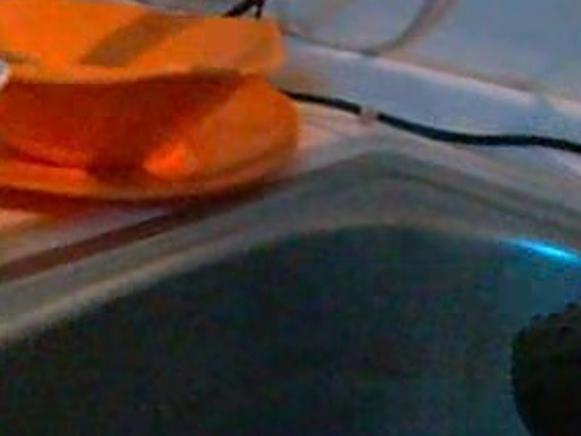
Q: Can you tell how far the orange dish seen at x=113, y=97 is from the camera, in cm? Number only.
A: 34.9
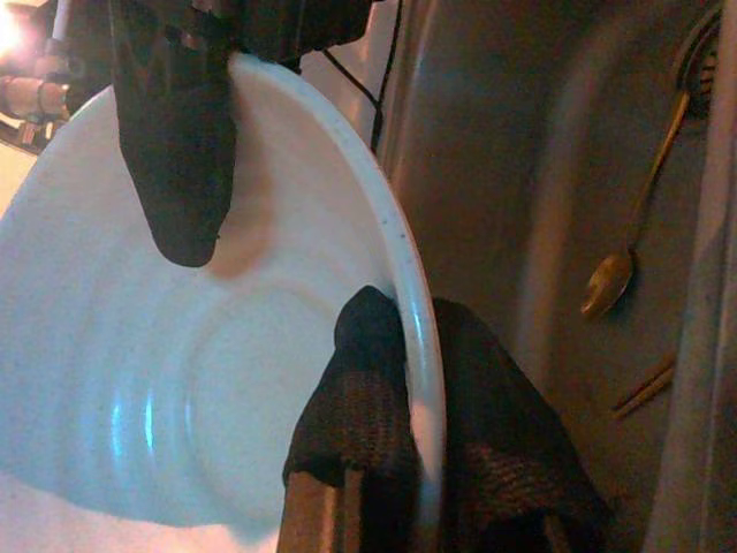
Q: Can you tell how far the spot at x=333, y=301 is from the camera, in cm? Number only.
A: 12.4
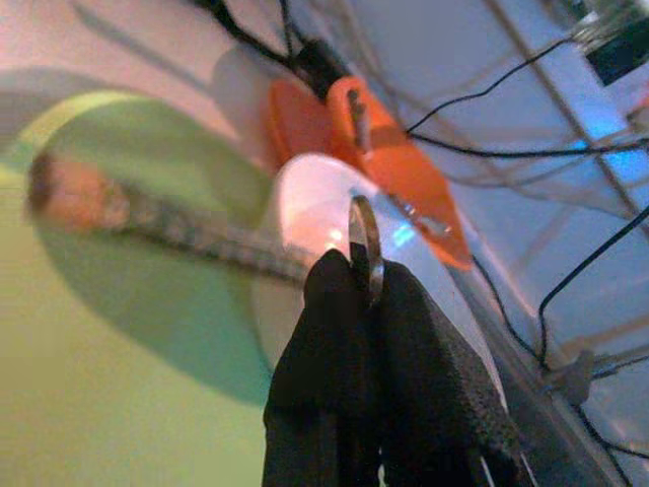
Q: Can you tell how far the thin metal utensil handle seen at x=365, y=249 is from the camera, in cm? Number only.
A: 8.6
